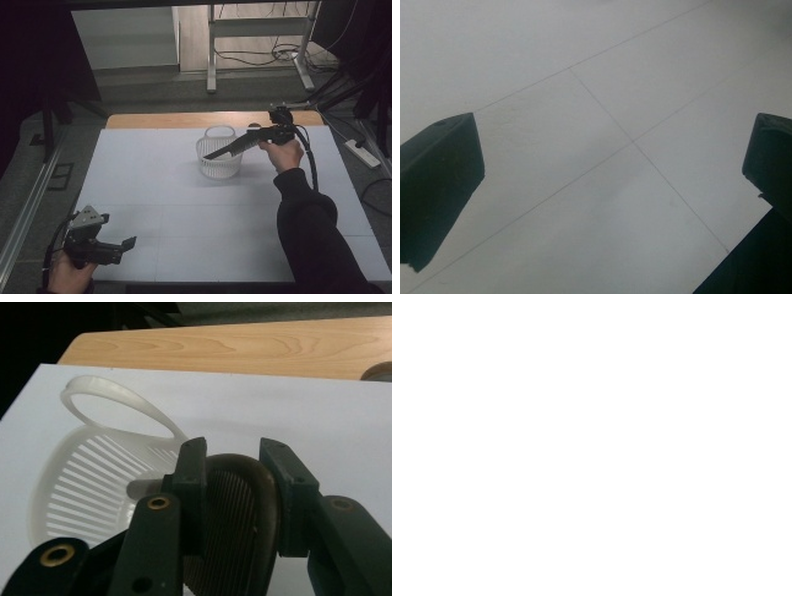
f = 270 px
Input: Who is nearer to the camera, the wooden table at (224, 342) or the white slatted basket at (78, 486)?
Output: the white slatted basket
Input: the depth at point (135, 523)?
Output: around 0.065 m
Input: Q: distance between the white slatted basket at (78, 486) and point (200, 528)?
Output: around 0.176 m
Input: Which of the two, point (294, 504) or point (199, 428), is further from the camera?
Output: point (199, 428)
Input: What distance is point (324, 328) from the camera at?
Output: around 0.292 m
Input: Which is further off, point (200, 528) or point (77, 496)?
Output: point (77, 496)
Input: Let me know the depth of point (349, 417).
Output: around 0.215 m
